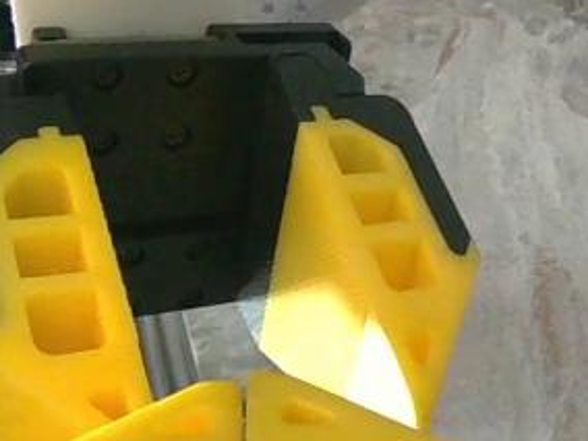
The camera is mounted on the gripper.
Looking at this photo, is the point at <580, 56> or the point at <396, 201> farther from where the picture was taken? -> point at <580, 56>
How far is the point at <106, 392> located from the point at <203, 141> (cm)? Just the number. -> 7.6
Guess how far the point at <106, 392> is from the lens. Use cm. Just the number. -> 11.0
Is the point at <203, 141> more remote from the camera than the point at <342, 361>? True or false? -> True.
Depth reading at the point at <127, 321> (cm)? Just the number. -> 11.8
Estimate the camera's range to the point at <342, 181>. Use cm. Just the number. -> 15.2
